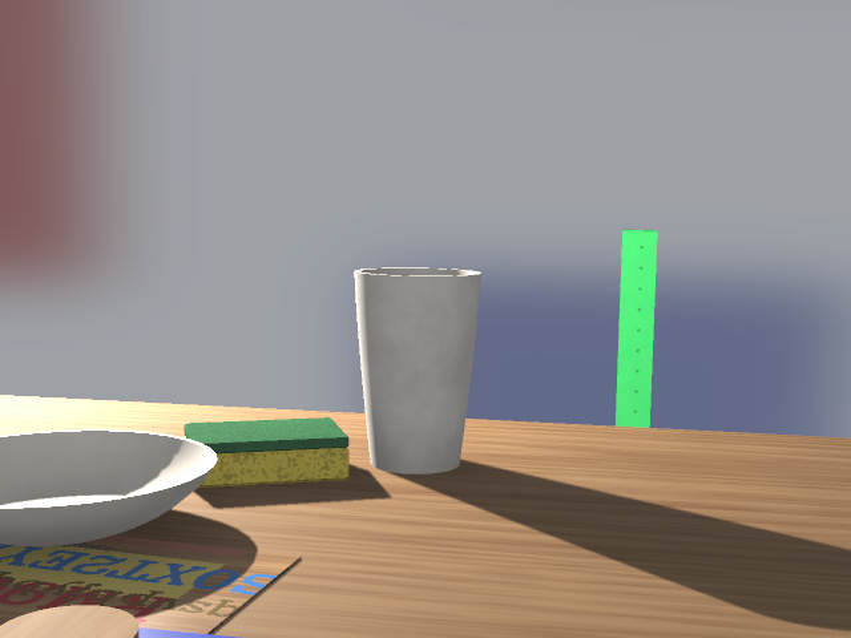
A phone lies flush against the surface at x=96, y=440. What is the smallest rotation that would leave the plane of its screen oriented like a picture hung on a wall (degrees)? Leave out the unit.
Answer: 36
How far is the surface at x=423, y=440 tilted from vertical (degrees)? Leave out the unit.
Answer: 6
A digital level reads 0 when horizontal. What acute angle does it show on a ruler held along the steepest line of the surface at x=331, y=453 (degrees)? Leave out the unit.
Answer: 86
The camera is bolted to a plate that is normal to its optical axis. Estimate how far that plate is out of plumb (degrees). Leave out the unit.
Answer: 6
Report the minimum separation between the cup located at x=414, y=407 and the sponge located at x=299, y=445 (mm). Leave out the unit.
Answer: 17
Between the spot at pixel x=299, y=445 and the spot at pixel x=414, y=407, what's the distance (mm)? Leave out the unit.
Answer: 69
